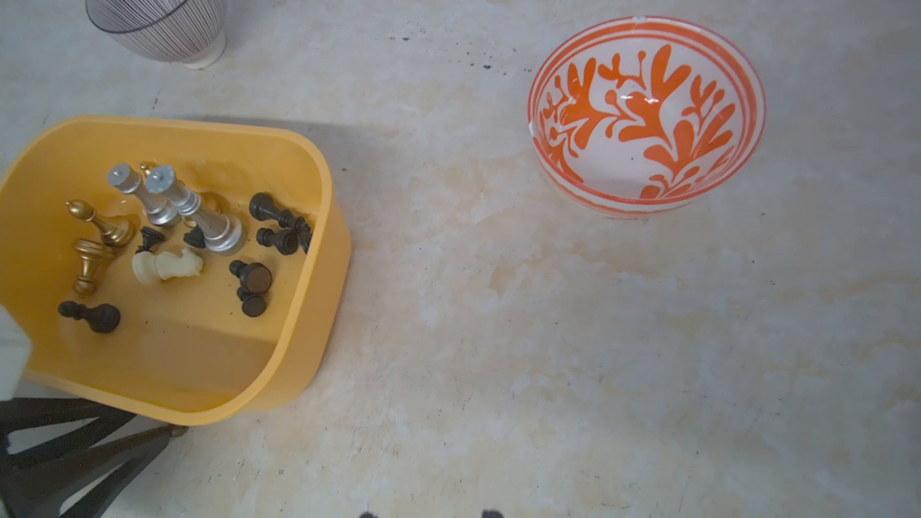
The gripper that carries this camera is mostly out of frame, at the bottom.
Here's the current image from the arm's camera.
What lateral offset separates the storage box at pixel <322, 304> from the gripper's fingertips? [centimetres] Maybe 6.6 cm left.
